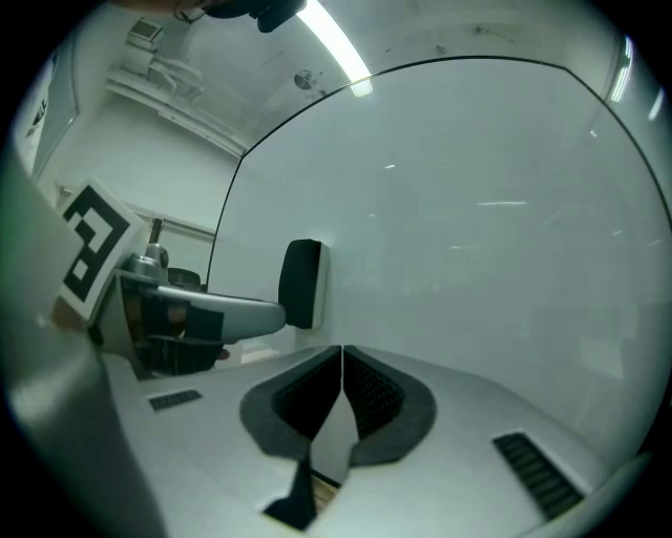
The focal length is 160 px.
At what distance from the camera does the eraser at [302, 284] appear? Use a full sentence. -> The camera is separated from the eraser at [302, 284] by 179mm.
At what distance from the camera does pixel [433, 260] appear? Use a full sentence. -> The camera is separated from pixel [433, 260] by 141mm.
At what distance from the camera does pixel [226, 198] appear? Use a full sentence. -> The camera is separated from pixel [226, 198] by 518mm.
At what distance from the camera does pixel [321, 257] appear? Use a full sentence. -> The camera is separated from pixel [321, 257] by 189mm.
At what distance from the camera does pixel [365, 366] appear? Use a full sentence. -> The camera is separated from pixel [365, 366] by 77mm.
